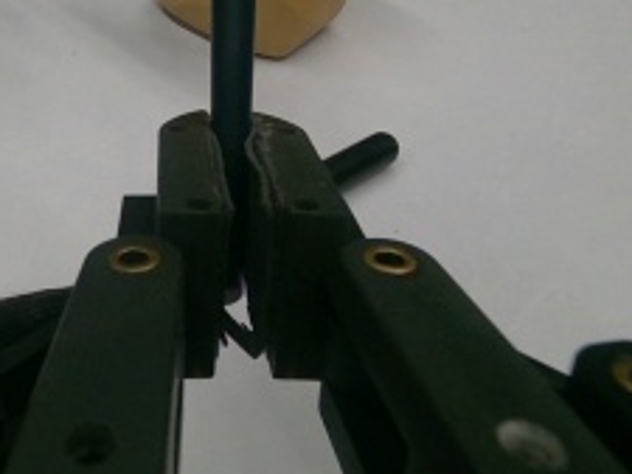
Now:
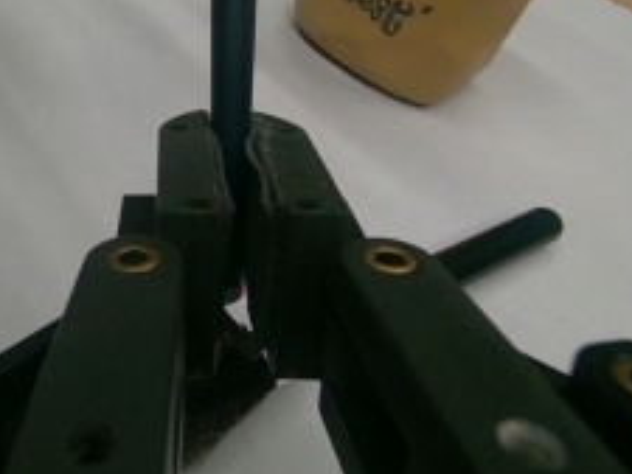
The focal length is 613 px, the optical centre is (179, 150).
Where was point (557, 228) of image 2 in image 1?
[393, 150]
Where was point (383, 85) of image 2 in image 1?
hidden
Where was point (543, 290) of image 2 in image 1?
[384, 207]
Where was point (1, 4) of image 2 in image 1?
out of view
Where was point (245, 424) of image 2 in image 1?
hidden
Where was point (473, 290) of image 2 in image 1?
hidden
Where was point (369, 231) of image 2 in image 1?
hidden
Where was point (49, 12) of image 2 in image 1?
out of view
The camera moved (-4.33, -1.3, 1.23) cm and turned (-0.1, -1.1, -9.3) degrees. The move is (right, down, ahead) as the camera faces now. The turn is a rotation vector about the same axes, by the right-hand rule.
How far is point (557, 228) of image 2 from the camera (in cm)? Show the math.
Match in image 1: (393, 150)
Lens distortion: small
Without the rotation = (393, 150) rotated by (0.1, 1.1, 9.3) degrees = (403, 185)
Shift in x = 403 - 557 = -154 px
Pixels from centre = 403 - 179 = 224 px
Depth = (focal length * move right - pixels from centre * move ahead) / shift = (613 * (-4.33) - 224 * 1.23) / (-154) = (-2654.29 - 275.52) / (-154) = -2929.81 / (-154) = 19.0 cm
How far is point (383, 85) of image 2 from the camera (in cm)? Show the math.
Match in image 1: hidden, so can't triangulate
Depth by eye ~ 23.6 cm
